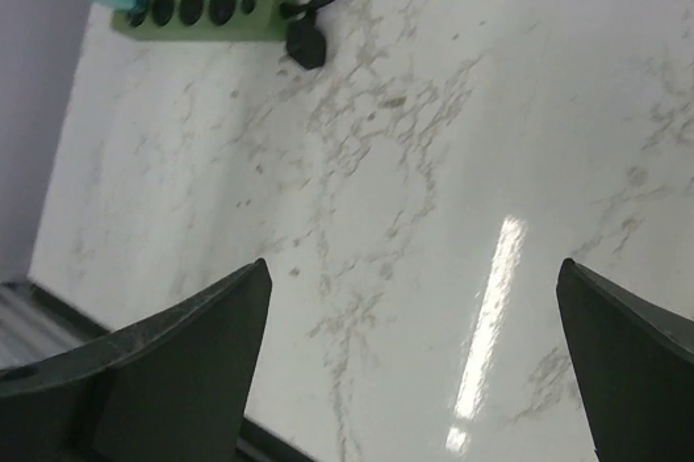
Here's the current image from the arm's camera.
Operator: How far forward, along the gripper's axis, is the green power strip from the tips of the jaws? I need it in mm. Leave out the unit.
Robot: 356
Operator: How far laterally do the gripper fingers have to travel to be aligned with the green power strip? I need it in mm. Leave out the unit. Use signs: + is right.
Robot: -170
